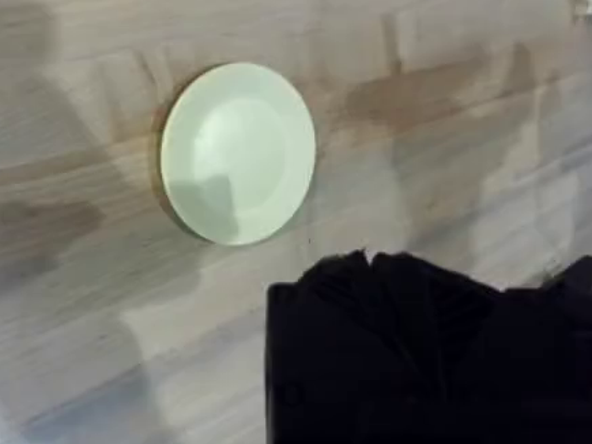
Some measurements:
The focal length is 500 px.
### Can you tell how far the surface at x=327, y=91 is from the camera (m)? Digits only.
0.359

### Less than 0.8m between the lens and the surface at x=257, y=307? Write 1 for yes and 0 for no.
1

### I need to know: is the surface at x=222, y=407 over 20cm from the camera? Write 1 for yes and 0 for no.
1

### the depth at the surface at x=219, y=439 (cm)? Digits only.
35.8

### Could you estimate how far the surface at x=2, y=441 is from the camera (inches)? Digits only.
10.2

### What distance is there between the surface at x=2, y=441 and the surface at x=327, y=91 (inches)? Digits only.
11.8

